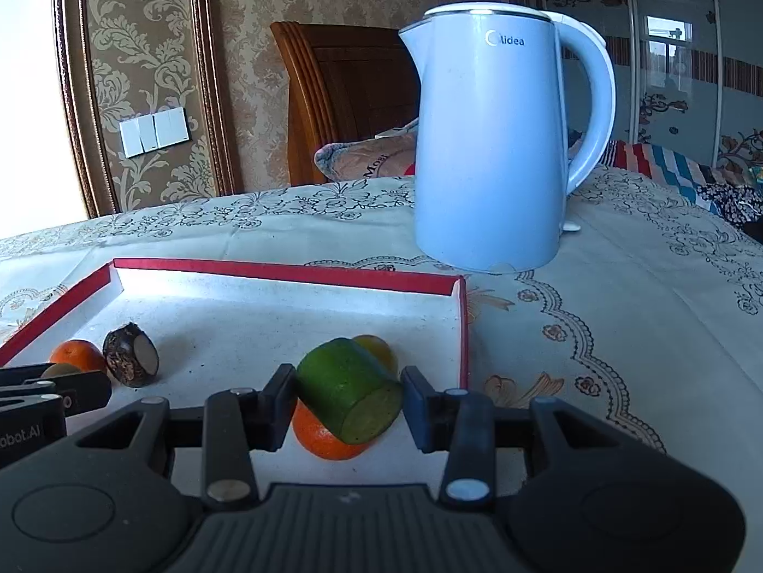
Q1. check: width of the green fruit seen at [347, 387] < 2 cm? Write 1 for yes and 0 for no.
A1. 0

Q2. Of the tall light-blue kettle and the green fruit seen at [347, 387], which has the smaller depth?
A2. green fruit

